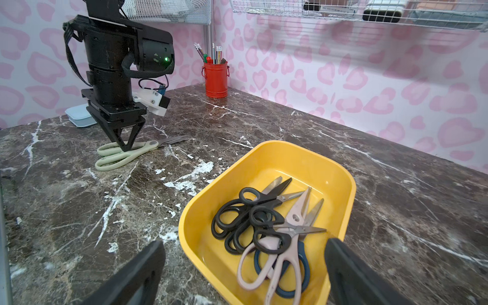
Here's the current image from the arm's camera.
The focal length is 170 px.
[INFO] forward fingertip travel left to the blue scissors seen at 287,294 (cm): 4.0
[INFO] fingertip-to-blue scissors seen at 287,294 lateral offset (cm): 4.8 to the right
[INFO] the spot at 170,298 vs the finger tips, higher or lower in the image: lower
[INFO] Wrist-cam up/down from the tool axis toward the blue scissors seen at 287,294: down
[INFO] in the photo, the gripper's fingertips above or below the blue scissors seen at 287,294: above
